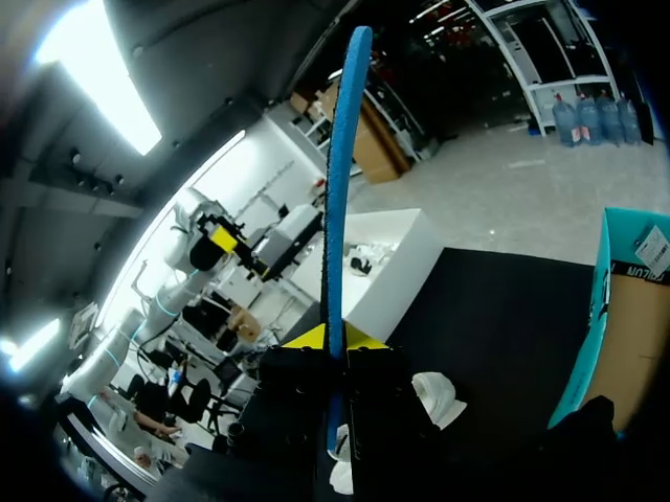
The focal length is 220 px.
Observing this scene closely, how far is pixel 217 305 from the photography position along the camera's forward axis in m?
3.858

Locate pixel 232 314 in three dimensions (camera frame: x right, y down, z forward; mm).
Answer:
(-1922, 1282, 3707)

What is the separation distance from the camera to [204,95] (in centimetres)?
277.1

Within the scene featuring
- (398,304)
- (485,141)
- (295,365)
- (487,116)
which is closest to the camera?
(295,365)

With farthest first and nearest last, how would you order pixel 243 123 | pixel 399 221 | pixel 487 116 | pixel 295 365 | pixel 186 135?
1. pixel 243 123
2. pixel 186 135
3. pixel 487 116
4. pixel 399 221
5. pixel 295 365

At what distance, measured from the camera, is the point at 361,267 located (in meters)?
0.659

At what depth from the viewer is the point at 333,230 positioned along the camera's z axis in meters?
0.083

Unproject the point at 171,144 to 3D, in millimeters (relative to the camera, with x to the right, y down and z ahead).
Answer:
(-3241, -1996, 3145)

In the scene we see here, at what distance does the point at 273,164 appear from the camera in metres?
4.457

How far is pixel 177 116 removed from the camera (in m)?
2.635

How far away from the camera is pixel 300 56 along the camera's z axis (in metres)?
2.903

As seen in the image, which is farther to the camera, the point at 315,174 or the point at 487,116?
the point at 315,174

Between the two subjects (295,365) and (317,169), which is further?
(317,169)

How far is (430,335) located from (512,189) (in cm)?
175.8

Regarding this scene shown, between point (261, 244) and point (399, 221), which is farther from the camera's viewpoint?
point (261, 244)

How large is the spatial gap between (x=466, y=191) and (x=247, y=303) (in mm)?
3579

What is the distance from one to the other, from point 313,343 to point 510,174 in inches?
89.28

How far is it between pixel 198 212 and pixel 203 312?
13.766ft

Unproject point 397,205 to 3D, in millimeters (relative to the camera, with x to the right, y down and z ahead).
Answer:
(752, -493, 2598)

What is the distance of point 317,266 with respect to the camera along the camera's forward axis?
76.3 centimetres

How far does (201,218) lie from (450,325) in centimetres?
50.4

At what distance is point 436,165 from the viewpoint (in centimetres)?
262.3

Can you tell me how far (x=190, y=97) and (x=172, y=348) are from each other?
3.703 metres
